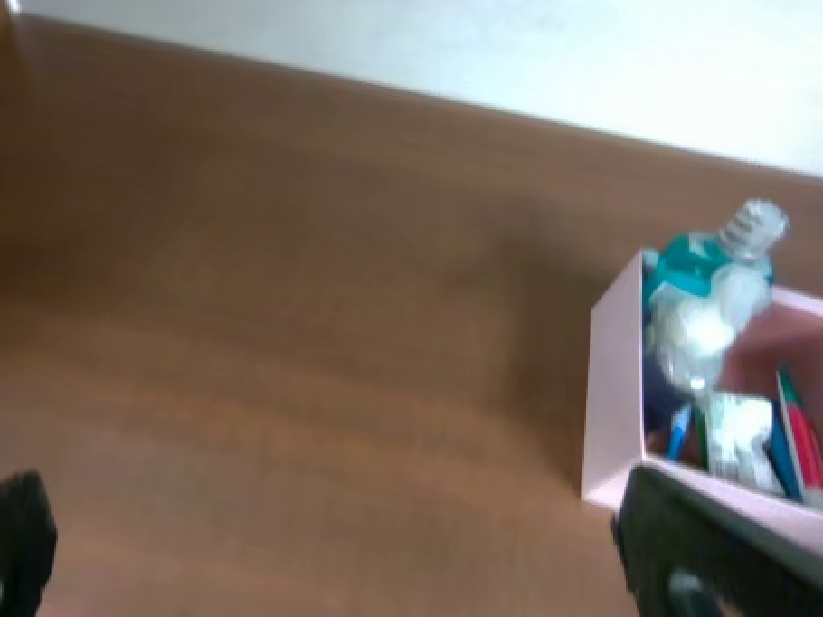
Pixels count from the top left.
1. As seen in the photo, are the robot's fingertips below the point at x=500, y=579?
no
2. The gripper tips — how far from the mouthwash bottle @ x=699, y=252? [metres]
0.439 metres
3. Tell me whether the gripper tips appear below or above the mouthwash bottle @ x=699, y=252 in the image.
below
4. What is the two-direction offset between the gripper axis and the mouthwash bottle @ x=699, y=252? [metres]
right: 0.267 metres, down: 0.093 metres
